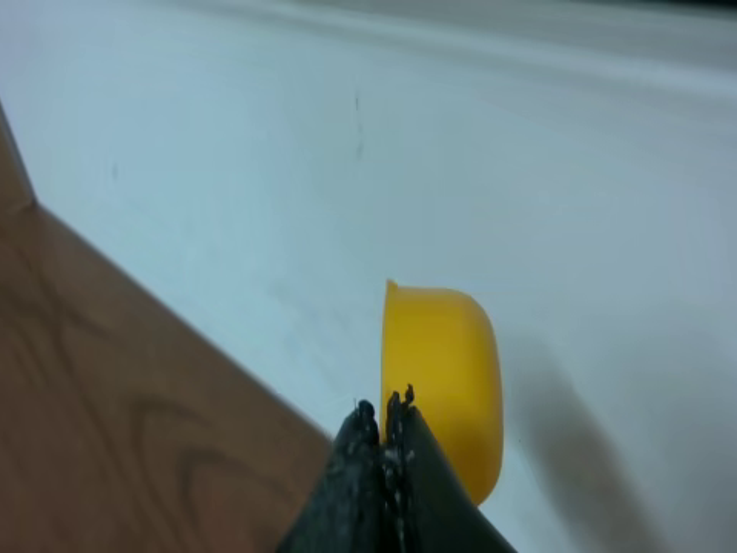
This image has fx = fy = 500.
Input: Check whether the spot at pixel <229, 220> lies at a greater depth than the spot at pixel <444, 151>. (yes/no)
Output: Yes
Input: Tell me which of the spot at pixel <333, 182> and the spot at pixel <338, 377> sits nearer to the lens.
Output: The spot at pixel <333, 182>, I think.
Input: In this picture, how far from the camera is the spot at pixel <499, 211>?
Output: 256 millimeters, roughly.
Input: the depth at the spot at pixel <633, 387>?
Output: 246 millimeters from the camera.
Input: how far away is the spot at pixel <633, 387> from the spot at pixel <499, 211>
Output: Somewhere around 110 millimeters.
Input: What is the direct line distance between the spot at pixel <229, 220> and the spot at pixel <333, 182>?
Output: About 152 millimeters apart.
